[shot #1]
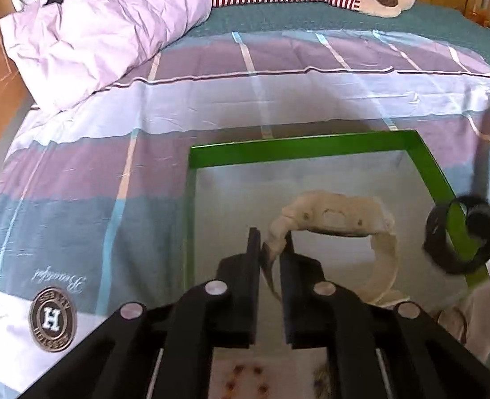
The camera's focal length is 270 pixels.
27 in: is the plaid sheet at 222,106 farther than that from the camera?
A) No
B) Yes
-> A
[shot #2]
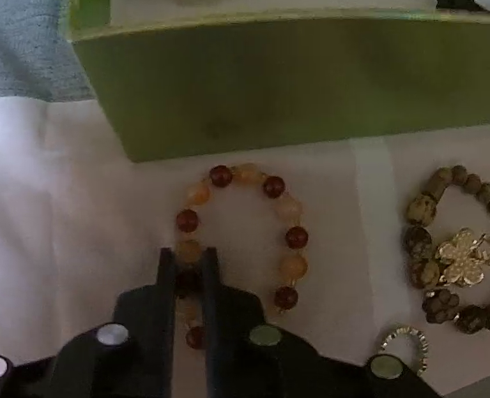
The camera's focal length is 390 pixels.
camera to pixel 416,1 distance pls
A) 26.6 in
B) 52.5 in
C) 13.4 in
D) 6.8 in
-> D
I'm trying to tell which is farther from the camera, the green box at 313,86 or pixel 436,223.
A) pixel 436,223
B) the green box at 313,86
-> A
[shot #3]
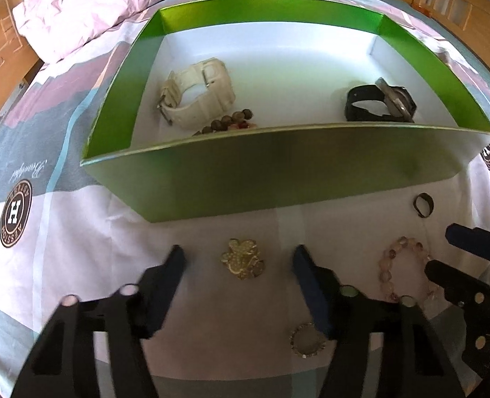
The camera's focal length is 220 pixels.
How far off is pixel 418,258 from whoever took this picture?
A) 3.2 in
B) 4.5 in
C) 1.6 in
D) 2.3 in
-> B
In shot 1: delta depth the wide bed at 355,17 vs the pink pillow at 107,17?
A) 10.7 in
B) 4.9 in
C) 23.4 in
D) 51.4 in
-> A
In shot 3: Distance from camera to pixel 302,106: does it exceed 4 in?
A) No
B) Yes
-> B
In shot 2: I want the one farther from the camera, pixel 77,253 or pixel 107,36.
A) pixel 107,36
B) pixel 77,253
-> B
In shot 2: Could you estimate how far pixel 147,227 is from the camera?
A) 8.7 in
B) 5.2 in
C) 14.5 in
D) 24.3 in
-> B
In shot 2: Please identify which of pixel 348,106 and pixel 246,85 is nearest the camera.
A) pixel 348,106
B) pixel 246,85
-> B
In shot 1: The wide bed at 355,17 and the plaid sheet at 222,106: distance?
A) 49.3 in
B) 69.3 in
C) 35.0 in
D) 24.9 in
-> D
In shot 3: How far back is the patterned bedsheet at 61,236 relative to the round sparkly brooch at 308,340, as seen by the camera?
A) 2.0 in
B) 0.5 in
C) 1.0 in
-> C
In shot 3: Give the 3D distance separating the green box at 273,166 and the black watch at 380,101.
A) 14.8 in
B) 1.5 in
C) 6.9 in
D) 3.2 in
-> C
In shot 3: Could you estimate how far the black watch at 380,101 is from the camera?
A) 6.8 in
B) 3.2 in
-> A
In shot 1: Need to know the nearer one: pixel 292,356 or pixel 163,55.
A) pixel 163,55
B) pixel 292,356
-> B
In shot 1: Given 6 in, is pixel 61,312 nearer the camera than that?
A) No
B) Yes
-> A
